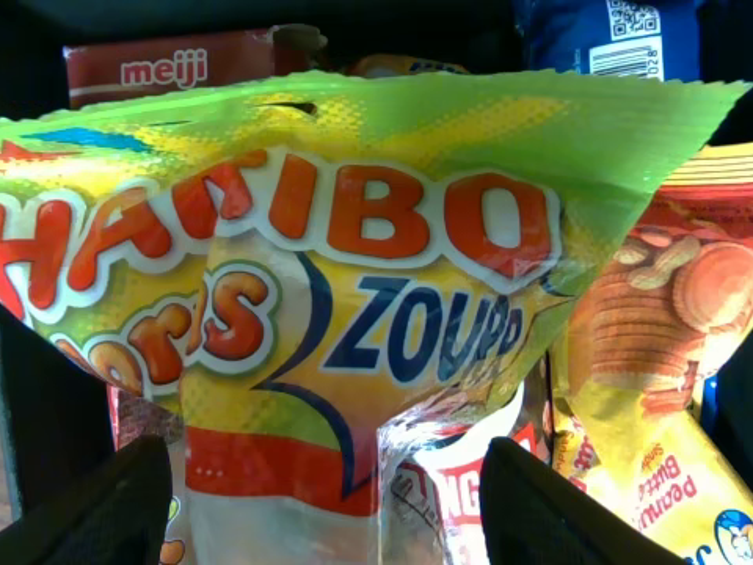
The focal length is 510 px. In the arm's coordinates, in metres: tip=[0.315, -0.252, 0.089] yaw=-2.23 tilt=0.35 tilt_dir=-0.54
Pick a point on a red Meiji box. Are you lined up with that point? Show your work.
Red Meiji box: at (176, 63)
Spot straight below the gripper: (314, 462)
Gap right in the picture: about -0.037 m
Gap up in the picture: about 0.084 m
Picture right, in the arm's axes = (cos(yaw), sin(yaw)) = (cos(-2.23), sin(-2.23)) = (-0.612, -0.790)
Picture up, in the arm's axes = (-sin(yaw), cos(yaw)) = (0.790, -0.612)
Move = gap right * picture right + gap up * picture up = -0.037 * (-0.612, -0.790) + 0.084 * (0.790, -0.612) = (0.089, -0.022) m
Goal = tip + move = (0.315, -0.252) + (0.089, -0.022) = (0.404, -0.274) m
Length of the move = sqrt(0.089^2 + (-0.022)^2) = 0.092 m
Lined up (within 0.02 m)? 0.092 >= 0.02, so no
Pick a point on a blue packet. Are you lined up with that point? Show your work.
Blue packet: at (600, 32)
Spot straight below the gripper: (314, 462)
Gap right in the picture: about 0.068 m
Gap up in the picture: about 0.093 m
Picture right, in the arm's axes = (cos(yaw), sin(yaw)) = (cos(-2.23), sin(-2.23)) = (-0.612, -0.790)
Picture up, in the arm's axes = (-sin(yaw), cos(yaw)) = (0.790, -0.612)
Move = gap right * picture right + gap up * picture up = 0.068 * (-0.612, -0.790) + 0.093 * (0.790, -0.612) = (0.032, -0.111) m
Goal = tip + move = (0.315, -0.252) + (0.032, -0.111) = (0.347, -0.363) m
Length of the move = sqrt(0.032^2 + (-0.111)^2) = 0.116 m
Lined up (within 0.02 m)? 0.116 >= 0.02, so no
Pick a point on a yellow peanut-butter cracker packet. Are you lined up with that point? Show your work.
Yellow peanut-butter cracker packet: at (670, 314)
Spot straight below the gripper: (314, 462)
Gap right in the picture: about 0.074 m
Gap up in the picture: about 0.026 m
Picture right, in the arm's axes = (cos(yaw), sin(yaw)) = (cos(-2.23), sin(-2.23)) = (-0.612, -0.790)
Picture up, in the arm's axes = (-sin(yaw), cos(yaw)) = (0.790, -0.612)
Move = gap right * picture right + gap up * picture up = 0.074 * (-0.612, -0.790) + 0.026 * (0.790, -0.612) = (-0.025, -0.074) m
Goal = tip + move = (0.315, -0.252) + (-0.025, -0.074) = (0.290, -0.326) m
Length of the move = sqrt((-0.025)^2 + (-0.074)^2) = 0.078 m
Lined up (within 0.02 m)? 0.078 >= 0.02, so no
